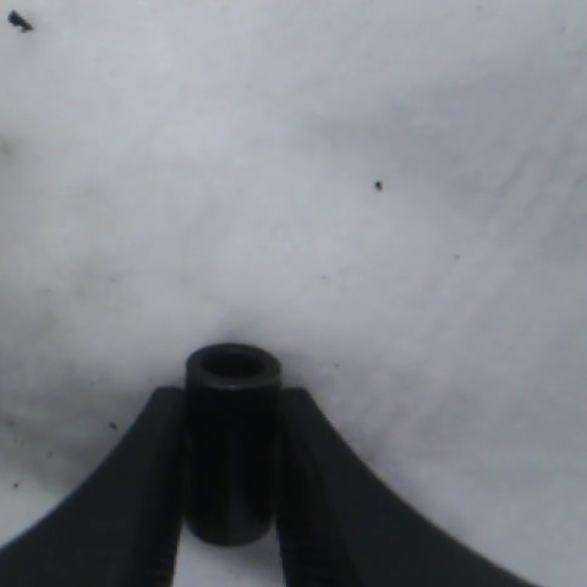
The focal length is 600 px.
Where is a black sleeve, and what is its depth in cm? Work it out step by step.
Pixel: (230, 451)
Opposite edges: (233, 344), (233, 546)
Span in the image = 546 - 344 = 202 px
Actual span: about 3.6 cm
Depth = focal length * actual span / span in the image = 600 * 3.6 / 202 = 10.7 cm
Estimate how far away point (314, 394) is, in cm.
12.1
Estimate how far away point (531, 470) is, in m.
0.123
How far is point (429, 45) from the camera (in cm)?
10.2
